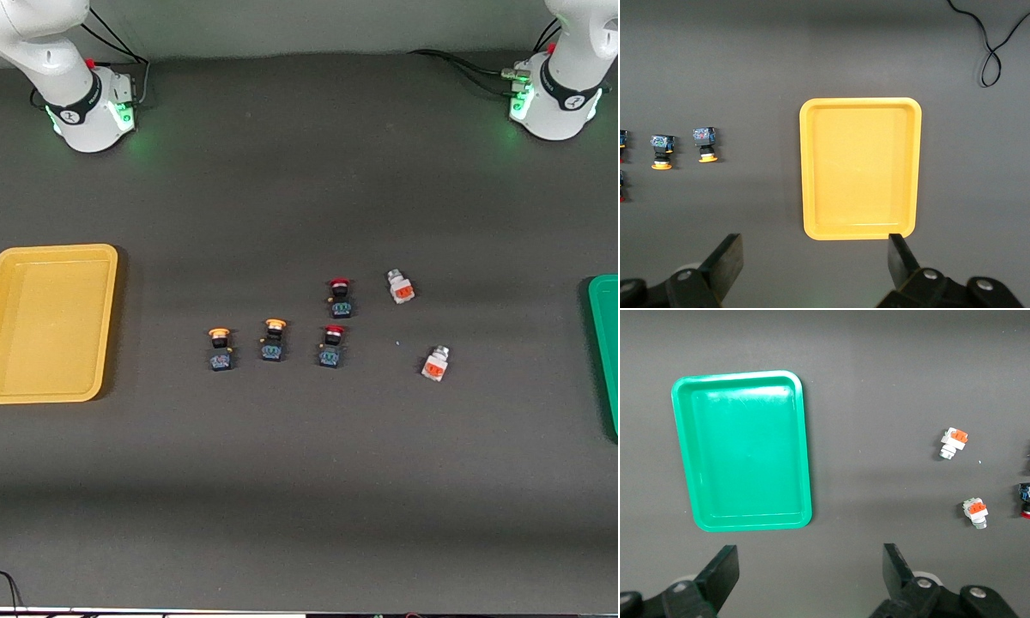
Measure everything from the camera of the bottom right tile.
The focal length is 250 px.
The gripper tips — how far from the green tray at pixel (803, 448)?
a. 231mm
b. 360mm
b. 360mm

